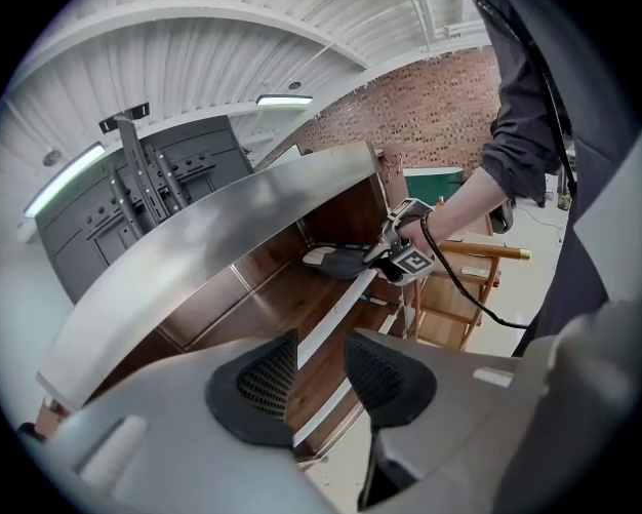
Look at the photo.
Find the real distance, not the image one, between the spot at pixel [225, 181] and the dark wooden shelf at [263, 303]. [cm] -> The distance from the spot at pixel [225, 181] to the dark wooden shelf at [263, 303] is 66.8 cm.
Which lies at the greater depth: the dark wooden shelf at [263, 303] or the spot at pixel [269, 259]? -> In terms of distance to the camera, between the dark wooden shelf at [263, 303] and the spot at pixel [269, 259] the larger belongs to the spot at pixel [269, 259].
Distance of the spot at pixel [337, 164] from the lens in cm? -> From the lens, the spot at pixel [337, 164] is about 24.3 cm away.
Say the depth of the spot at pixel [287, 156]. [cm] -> In this image, the depth of the spot at pixel [287, 156] is roughly 239.1 cm.
